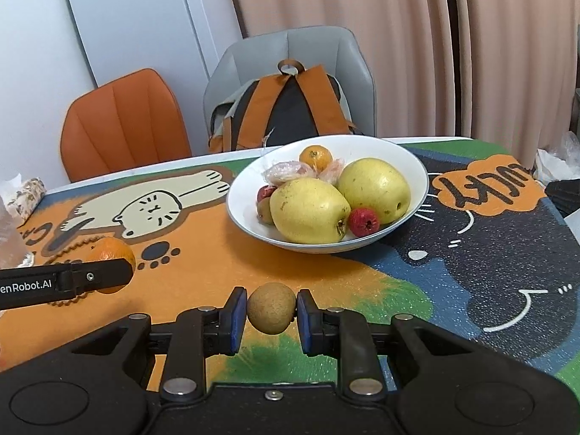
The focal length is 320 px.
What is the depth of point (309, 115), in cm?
67.7
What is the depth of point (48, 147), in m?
0.871
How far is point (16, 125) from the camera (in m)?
0.732
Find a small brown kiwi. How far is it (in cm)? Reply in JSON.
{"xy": [272, 307], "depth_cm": 12.5}
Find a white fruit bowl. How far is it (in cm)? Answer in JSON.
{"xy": [413, 160], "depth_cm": 30.9}
